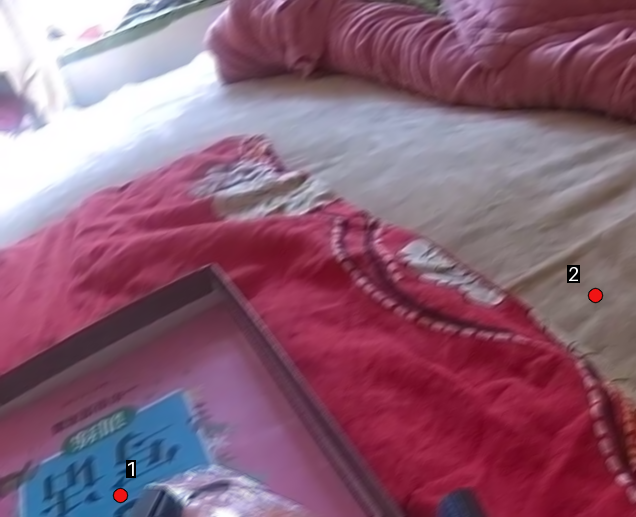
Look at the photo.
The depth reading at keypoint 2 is 26.9 centimeters.
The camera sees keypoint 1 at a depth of 23.6 centimeters.
